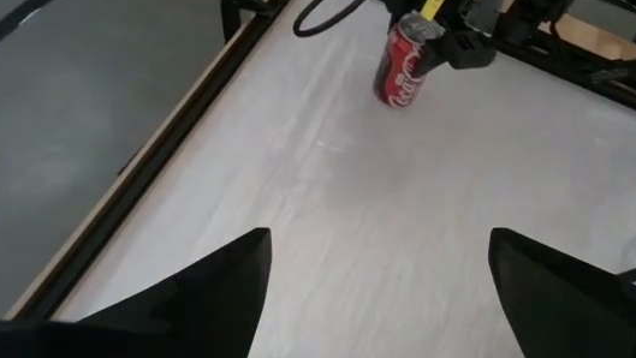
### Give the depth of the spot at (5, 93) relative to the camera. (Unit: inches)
The distance from the camera to the spot at (5, 93) is 59.5 inches.

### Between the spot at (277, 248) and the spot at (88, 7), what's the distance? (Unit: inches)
The spot at (88, 7) lies at a distance from the spot at (277, 248) of about 71.4 inches.

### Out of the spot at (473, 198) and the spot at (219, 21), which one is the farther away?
Between the spot at (219, 21) and the spot at (473, 198), the one that lies farther from the camera is the spot at (219, 21).

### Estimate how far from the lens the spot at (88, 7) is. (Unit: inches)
The distance from the camera to the spot at (88, 7) is 68.7 inches.

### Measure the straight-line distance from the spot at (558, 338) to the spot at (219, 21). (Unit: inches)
Straight-line distance, the spot at (558, 338) to the spot at (219, 21): 76.6 inches.

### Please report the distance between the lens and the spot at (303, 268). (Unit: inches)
In this image, the depth of the spot at (303, 268) is roughly 17.4 inches.

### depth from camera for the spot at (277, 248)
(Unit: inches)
The depth of the spot at (277, 248) is 17.7 inches.

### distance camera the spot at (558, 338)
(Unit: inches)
Relative to the camera, the spot at (558, 338) sits at a depth of 2.9 inches.

